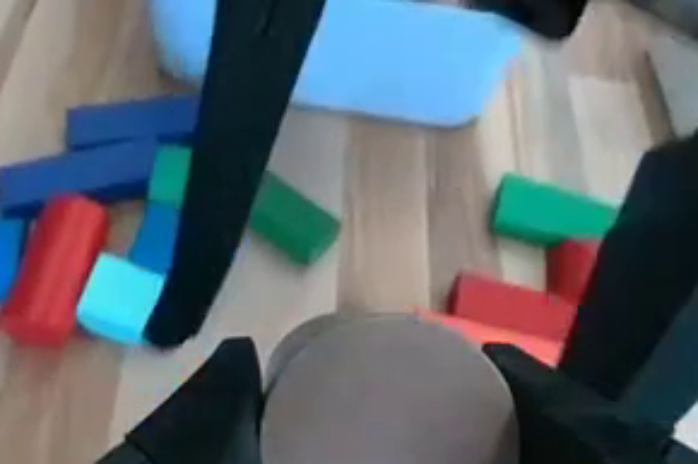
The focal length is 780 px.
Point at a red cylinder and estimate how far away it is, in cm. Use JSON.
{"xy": [66, 239], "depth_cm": 32.6}
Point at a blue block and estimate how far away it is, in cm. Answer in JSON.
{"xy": [104, 174], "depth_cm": 36.0}
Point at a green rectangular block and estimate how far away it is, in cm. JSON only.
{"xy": [542, 215], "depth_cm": 38.8}
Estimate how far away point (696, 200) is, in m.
0.129
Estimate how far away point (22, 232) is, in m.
0.339
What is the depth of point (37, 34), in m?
0.435
